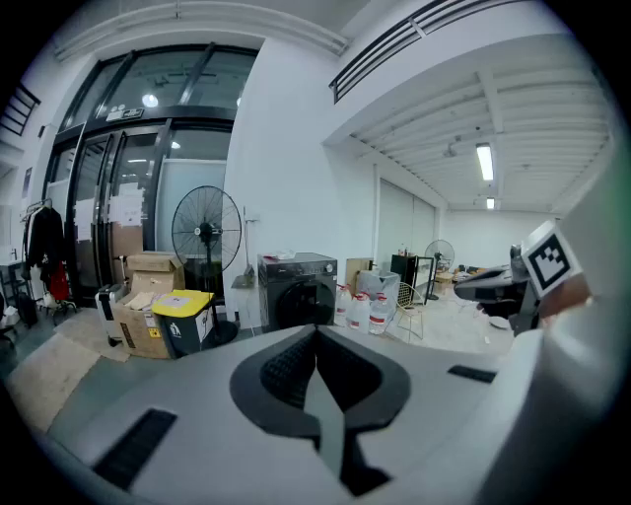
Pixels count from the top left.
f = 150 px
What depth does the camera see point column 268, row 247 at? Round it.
~6 feet
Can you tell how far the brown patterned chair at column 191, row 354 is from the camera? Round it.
not in this picture
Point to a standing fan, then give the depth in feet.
column 207, row 232, 4 feet
